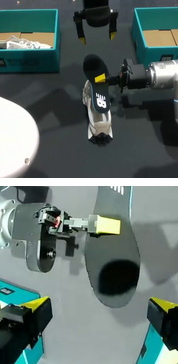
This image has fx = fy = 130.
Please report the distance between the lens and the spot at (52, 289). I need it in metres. 0.449
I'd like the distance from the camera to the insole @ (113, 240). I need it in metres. 0.200
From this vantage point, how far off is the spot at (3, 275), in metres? 0.482
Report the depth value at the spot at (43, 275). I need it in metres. 0.446
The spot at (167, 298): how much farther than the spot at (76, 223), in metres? 0.204
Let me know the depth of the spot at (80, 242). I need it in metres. 0.408
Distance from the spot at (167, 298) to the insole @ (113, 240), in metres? 0.322
